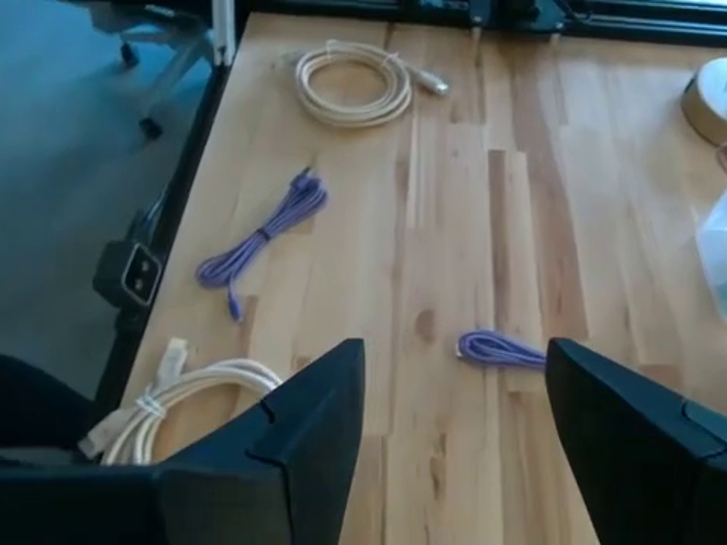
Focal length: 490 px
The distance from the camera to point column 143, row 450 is 39.7 cm.
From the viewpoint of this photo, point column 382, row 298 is 46.6 cm away.
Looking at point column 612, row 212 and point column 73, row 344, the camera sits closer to point column 612, row 212.
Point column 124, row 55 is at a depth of 193.0 cm.
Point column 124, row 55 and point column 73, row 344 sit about 115.5 cm from each other.
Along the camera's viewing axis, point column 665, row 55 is 62.6 cm out.
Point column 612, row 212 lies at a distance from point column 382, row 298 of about 26.8 cm.
